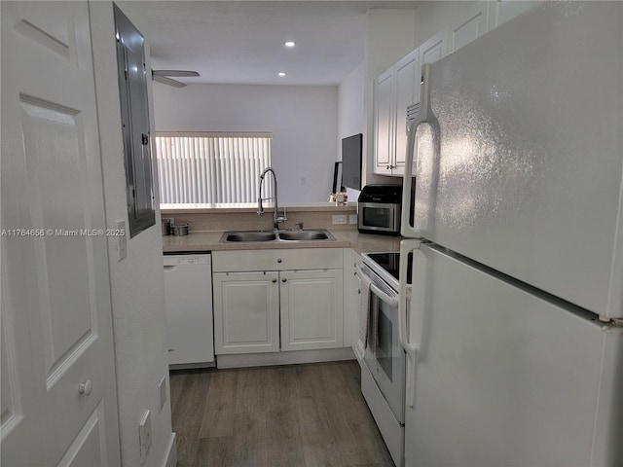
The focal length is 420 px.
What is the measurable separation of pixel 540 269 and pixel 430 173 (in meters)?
0.50

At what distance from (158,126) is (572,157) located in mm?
6548

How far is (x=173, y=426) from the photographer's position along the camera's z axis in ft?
7.54

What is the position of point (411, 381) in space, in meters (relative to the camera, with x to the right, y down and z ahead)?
(0.33, 0.49, 1.36)

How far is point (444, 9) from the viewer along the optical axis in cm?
273

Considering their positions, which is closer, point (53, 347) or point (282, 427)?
point (53, 347)

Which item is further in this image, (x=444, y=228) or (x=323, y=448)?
(x=323, y=448)

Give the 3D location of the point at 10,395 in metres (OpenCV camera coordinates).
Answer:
(-0.51, 0.27, 0.70)

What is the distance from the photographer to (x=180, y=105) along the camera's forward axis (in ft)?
21.1

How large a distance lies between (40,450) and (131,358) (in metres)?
0.64

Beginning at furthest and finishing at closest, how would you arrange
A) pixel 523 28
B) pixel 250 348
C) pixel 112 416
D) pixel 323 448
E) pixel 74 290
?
pixel 250 348, pixel 323 448, pixel 112 416, pixel 74 290, pixel 523 28

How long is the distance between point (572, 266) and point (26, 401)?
96cm

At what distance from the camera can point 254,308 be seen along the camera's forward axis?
2857 millimetres

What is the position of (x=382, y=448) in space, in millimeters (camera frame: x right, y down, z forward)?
(358, 1090, 2107)

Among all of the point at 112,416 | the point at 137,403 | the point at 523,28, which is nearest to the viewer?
the point at 523,28

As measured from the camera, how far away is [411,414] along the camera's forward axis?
1.43 meters

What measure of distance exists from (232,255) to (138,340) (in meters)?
1.31

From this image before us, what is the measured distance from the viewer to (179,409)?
8.10 feet

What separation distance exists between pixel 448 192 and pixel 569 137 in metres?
0.41

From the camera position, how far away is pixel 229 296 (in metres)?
2.82

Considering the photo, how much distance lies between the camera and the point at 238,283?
2.81 metres

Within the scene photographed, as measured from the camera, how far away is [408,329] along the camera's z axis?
1.54 m

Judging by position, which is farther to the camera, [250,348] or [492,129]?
[250,348]
